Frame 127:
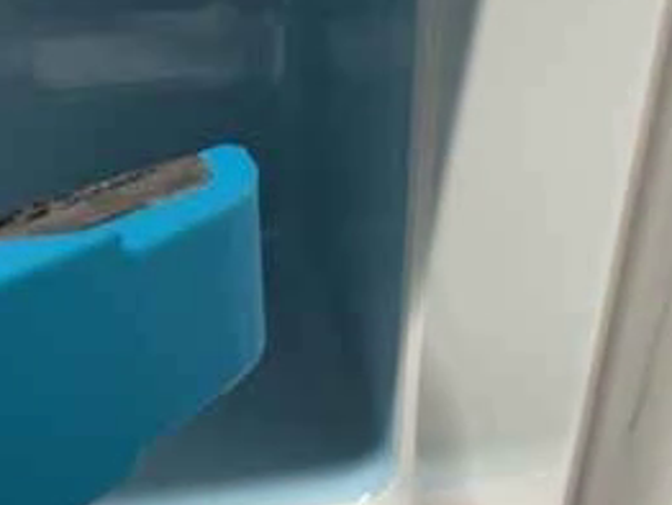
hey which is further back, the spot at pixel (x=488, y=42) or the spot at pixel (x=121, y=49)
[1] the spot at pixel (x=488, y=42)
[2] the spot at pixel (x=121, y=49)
2
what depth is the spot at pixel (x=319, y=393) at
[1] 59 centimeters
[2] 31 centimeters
2
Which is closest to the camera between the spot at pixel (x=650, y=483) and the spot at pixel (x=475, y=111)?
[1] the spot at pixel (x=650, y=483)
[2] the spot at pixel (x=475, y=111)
1
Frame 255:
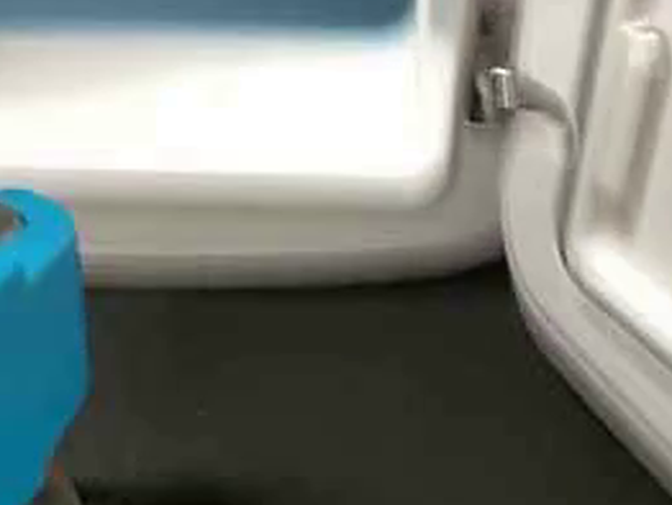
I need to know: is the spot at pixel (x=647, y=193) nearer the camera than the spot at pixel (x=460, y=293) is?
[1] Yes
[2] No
1
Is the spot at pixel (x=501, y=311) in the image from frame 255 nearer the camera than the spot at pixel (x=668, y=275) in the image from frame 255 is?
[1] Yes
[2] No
2
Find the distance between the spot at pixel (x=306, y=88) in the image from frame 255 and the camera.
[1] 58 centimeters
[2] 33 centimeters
2
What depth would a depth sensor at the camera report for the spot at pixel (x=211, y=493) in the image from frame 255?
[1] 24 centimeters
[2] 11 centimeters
1
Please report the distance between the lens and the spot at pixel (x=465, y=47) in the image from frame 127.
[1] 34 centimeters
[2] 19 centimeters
2
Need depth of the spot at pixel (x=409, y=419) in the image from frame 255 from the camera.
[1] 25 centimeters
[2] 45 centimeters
1
